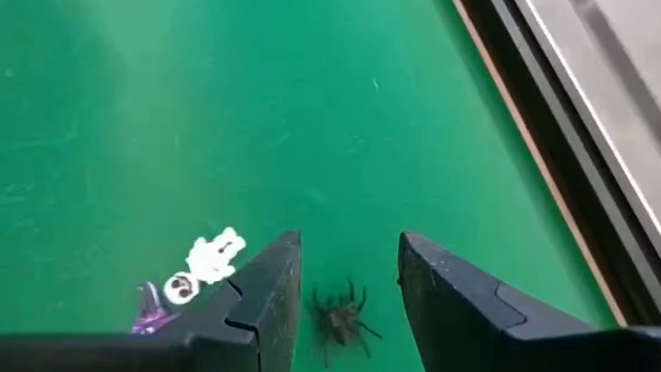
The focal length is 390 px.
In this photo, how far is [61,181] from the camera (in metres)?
0.169

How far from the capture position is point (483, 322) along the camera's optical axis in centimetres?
6.3

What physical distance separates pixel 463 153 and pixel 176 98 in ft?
0.465

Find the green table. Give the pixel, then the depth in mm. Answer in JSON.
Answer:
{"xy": [81, 104], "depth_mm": 181}

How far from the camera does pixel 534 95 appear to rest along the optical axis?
20.0 centimetres

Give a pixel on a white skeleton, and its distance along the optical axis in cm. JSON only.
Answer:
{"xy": [214, 258], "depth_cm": 16.0}

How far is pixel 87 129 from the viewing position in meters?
0.178

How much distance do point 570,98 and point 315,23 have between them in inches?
5.35

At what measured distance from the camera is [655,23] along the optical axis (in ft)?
0.789

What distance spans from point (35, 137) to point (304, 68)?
5.07 inches

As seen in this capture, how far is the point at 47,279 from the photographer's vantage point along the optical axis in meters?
0.156

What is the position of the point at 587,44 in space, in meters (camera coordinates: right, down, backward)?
(0.150, -0.083, -0.231)

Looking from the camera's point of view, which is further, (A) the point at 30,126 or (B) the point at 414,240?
(A) the point at 30,126

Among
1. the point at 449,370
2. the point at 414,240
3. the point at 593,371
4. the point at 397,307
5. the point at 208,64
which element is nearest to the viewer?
the point at 593,371

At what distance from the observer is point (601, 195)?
0.182 meters

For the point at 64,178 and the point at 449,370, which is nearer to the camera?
the point at 449,370

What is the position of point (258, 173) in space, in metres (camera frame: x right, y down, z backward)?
(-0.033, -0.006, -0.180)

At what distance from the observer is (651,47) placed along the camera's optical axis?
0.235m

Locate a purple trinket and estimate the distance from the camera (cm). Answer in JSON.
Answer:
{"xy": [150, 318], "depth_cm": 15.5}

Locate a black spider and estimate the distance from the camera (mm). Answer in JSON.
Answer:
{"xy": [343, 316], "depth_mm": 163}

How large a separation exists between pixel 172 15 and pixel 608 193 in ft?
0.755
